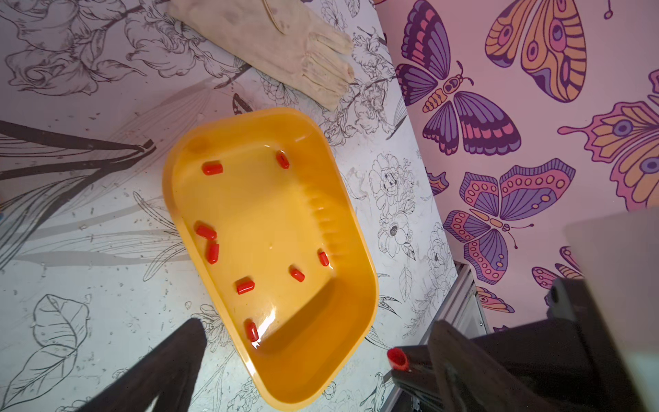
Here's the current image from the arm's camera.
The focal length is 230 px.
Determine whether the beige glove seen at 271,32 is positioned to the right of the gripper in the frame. no
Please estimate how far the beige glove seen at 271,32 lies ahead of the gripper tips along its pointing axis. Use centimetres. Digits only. 30.0
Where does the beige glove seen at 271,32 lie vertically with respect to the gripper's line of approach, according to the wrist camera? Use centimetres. 13.7 up
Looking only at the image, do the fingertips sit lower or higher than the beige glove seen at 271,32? lower
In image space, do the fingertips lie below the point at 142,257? yes
